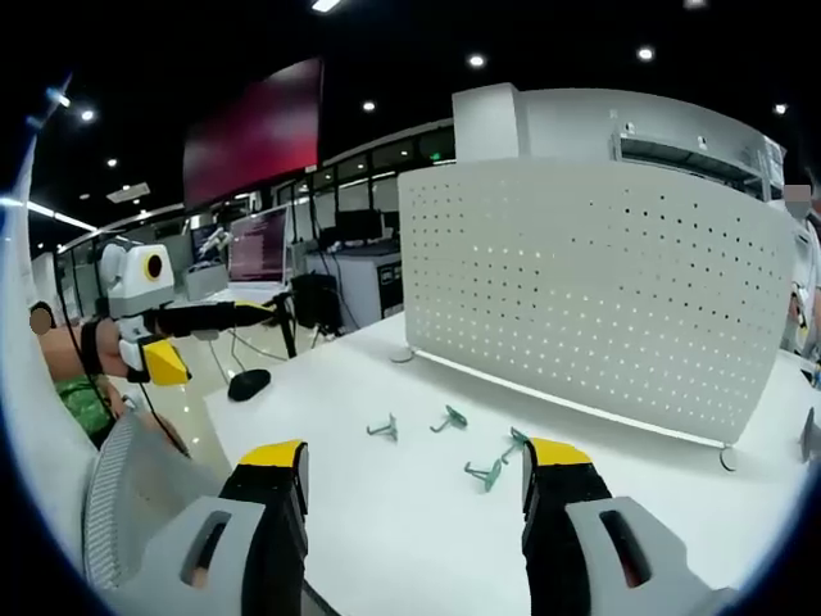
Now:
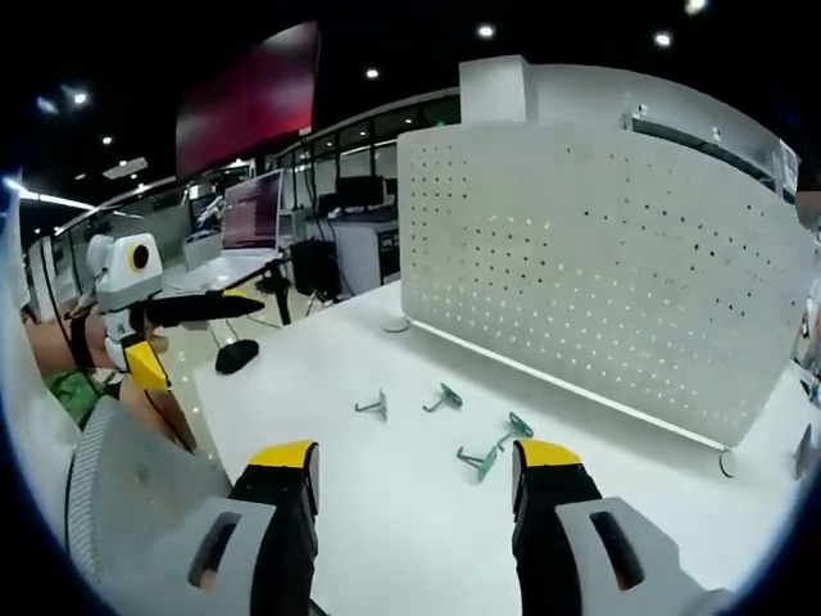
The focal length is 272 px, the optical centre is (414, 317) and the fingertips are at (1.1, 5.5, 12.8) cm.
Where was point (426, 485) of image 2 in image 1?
[436, 498]
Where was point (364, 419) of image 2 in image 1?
[376, 441]
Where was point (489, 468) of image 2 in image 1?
[494, 480]
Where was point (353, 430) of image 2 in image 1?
[365, 452]
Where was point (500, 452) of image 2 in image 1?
[505, 465]
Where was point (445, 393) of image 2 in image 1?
[451, 414]
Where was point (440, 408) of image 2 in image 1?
[446, 428]
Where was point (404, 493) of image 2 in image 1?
[416, 506]
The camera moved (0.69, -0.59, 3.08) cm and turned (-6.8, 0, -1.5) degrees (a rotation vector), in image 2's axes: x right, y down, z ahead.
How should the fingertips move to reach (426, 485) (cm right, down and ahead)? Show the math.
In image 1: (436, 498)
Lens distortion: too large to triangulate
Depth ≈ 24.3 cm
Right of the camera ≈ 1.3 cm
Down from the camera ≈ 17.5 cm
From the fingertips = (right, down, depth) - fingertips = (1.3, 17.5, 24.3) - (1.1, 5.5, 12.8) = (0.2, 12.0, 11.5) cm
If I closed now, would that point be between the fingertips? no
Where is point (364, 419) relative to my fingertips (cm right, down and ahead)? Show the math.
In image 1: (376, 441)
Lens distortion: too large to triangulate
Depth ≈ 33.1 cm
Right of the camera ≈ -6.4 cm
Down from the camera ≈ 13.2 cm
From the fingertips = (right, down, depth) - fingertips = (-6.4, 13.2, 33.1) - (1.1, 5.5, 12.8) = (-7.5, 7.7, 20.3) cm
If I closed now, would that point be between the fingertips? no
